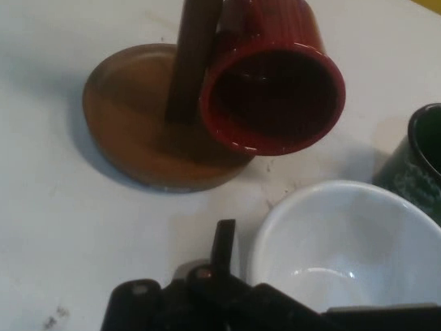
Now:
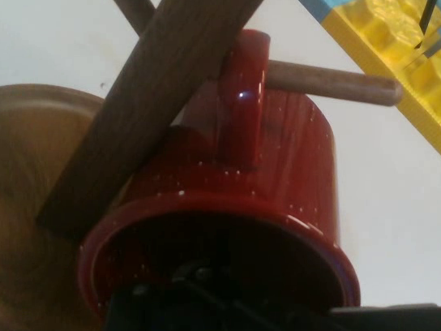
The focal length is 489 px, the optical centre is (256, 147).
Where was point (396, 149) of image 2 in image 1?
[380, 13]
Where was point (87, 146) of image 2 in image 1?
[180, 56]
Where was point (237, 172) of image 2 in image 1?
[258, 34]
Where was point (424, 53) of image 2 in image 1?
out of view
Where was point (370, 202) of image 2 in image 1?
[369, 55]
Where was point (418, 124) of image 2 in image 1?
out of view
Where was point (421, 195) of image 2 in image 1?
[409, 39]
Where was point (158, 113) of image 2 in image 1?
[209, 22]
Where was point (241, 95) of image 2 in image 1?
out of view
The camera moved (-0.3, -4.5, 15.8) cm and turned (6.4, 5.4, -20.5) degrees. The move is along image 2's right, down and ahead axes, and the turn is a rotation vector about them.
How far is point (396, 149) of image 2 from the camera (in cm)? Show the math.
In image 1: (380, 13)
Lens distortion: small
Corrected for the turn = (380, 13) rotated by (-6.4, -5.4, 20.5) degrees = (359, 113)
Disparity in x = 359 - 396 = -37 px
Pixels from centre = 359 - 256 = 103 px
Depth = (focal length × move right - pixels from centre × move ahead) / disparity = (489 × (-0.3) - 103 × 15.8) / (-37) = (-146.7 - 1627.4) / (-37) = -1774.1 / (-37) = 47.9 cm
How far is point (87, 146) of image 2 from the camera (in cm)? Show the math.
In image 1: (180, 56)
Lens distortion: small
Corrected for the turn = (180, 56) rotated by (-6.4, -5.4, 20.5) degrees = (162, 81)
Disparity in x = 162 - 87 = 75 px
Pixels from centre = 162 - 256 = -94 px
Depth = (focal length × move right - pixels from centre × move ahead) / disparity = (489 × (-0.3) - (-94) × 15.8) / 75 = (-146.7 - (-1485.2)) / 75 = 1338.5 / 75 = 17.8 cm
